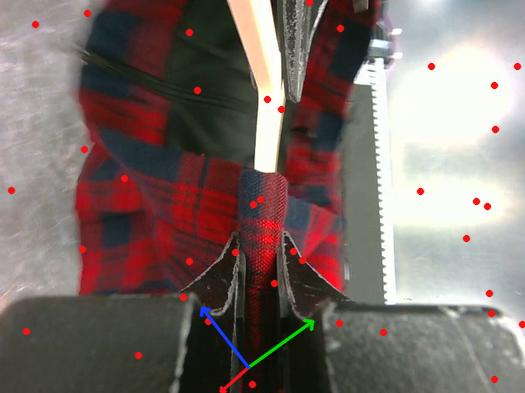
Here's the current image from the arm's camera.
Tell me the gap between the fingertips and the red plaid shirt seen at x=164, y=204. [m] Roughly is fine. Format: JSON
{"value_m": 0.05}

